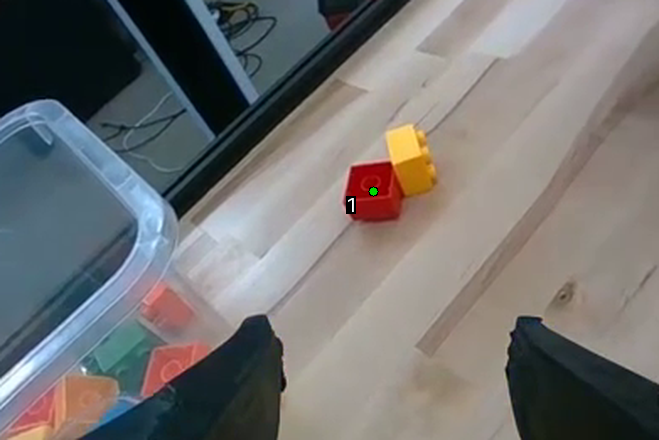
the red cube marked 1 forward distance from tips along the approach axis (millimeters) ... 242
